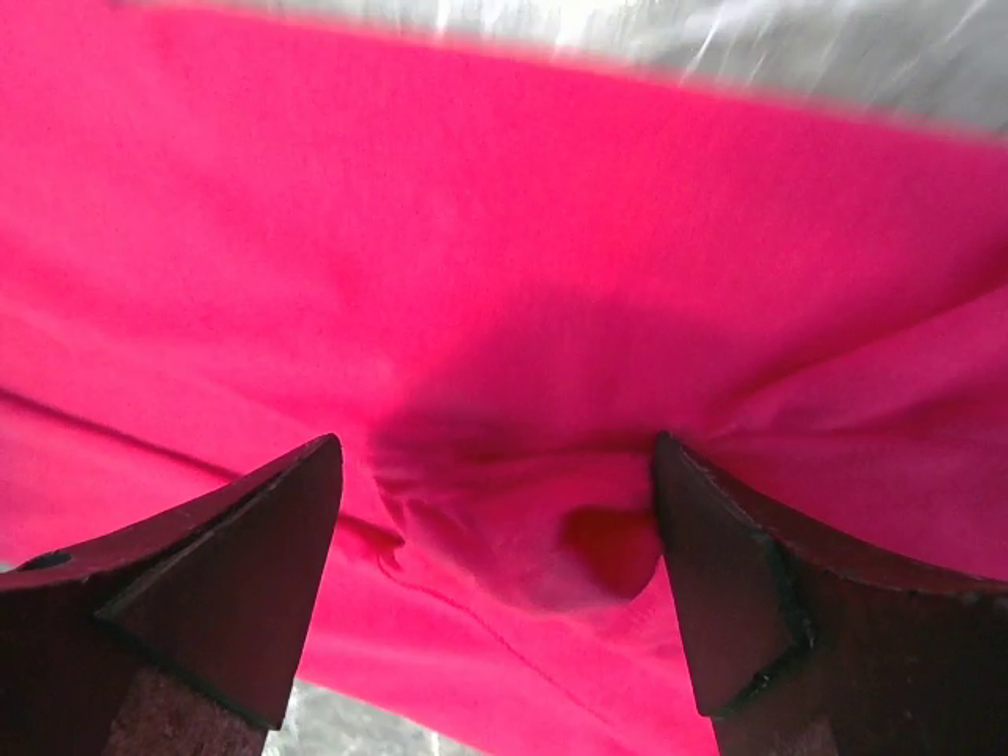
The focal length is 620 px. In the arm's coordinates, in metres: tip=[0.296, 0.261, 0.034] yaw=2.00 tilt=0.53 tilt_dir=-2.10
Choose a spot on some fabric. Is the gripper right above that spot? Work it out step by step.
Fabric: at (489, 268)
Where the gripper would land: (518, 418)
Gap right in the image ≈ -0.008 m
Gap up in the image ≈ 0.040 m
Image right, in the arm's axes = (cos(yaw), sin(yaw)) = (cos(2.00), sin(2.00)) = (-0.416, 0.909)
Image up, in the arm's axes = (-sin(yaw), cos(yaw)) = (-0.909, -0.416)
Move = gap right * image right + gap up * image up = -0.008 * (-0.416, 0.909) + 0.040 * (-0.909, -0.416) = (-0.033, -0.024) m
New position = tip + move = (0.296, 0.261) + (-0.033, -0.024) = (0.263, 0.237) m
Length of the move = sqrt((-0.033)^2 + (-0.024)^2) = 0.041 m
Lined up (within 0.02 m)? 0.041 >= 0.02, so no
